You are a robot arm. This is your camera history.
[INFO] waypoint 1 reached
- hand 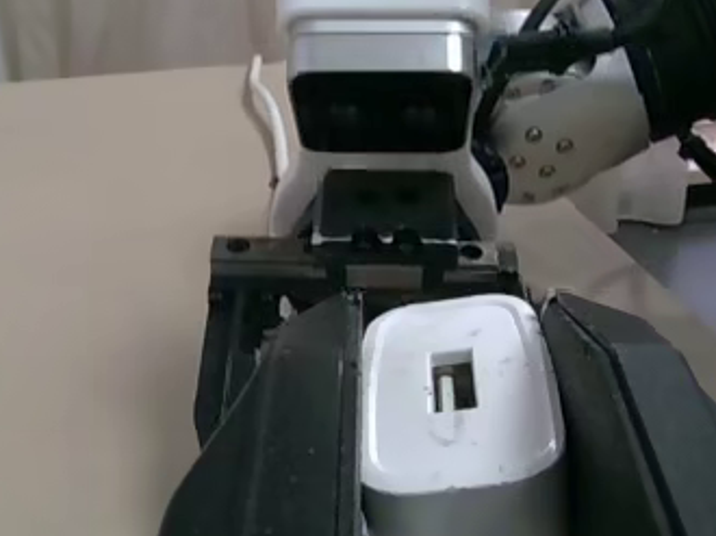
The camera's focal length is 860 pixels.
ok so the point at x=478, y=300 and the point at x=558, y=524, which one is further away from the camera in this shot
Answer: the point at x=478, y=300
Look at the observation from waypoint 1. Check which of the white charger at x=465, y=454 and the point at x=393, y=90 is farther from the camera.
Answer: the point at x=393, y=90
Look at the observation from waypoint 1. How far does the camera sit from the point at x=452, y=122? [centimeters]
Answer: 20.4cm
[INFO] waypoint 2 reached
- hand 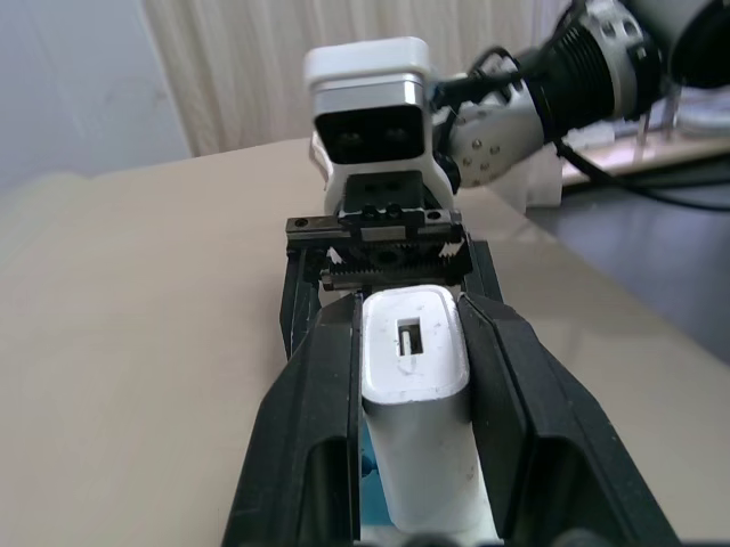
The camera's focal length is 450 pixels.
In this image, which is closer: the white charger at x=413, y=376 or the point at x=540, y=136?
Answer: the white charger at x=413, y=376
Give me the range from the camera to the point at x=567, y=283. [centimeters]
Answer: 25.9cm
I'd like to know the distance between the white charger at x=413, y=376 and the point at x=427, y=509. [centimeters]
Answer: 3.7cm
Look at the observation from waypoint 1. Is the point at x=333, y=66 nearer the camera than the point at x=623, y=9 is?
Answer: yes
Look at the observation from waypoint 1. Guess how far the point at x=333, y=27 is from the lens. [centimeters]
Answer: 18.8cm
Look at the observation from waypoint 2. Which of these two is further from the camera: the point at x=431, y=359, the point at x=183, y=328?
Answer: the point at x=183, y=328
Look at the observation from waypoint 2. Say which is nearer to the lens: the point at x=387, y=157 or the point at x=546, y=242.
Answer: the point at x=387, y=157
